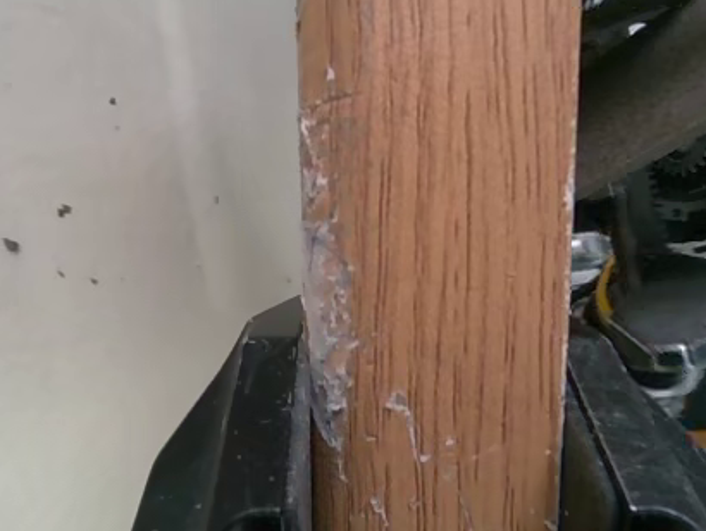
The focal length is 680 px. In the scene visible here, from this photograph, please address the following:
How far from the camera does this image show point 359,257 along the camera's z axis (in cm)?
6.4

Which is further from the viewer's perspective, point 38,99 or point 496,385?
point 38,99

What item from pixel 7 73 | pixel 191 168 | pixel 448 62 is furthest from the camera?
pixel 191 168

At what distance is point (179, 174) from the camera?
0.711 feet

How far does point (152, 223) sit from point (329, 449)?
5.78 inches

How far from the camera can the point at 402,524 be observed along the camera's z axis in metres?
0.068

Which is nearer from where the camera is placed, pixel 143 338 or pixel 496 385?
pixel 496 385

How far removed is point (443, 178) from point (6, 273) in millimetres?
120

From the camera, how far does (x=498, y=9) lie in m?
0.064

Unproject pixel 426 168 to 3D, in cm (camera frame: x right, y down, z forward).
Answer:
(0.7, -0.9, 6.4)

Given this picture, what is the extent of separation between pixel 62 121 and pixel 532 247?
0.466 feet

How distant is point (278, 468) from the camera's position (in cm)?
6.2

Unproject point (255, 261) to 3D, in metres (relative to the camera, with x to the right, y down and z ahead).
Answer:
(-0.037, -0.002, 0.260)

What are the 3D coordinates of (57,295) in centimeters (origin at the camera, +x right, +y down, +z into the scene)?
(-7.1, 0.7, 16.2)

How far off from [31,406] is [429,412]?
0.384 feet

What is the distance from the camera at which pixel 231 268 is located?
0.240 m

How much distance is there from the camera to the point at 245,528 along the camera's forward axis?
0.059 m

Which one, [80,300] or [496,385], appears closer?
[496,385]

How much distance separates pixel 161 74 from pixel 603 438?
18.7 centimetres

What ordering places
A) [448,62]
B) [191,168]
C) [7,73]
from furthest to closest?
[191,168], [7,73], [448,62]

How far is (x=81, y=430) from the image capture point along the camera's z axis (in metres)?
0.164

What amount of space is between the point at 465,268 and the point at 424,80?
0.059 ft

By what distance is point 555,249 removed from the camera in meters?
0.066
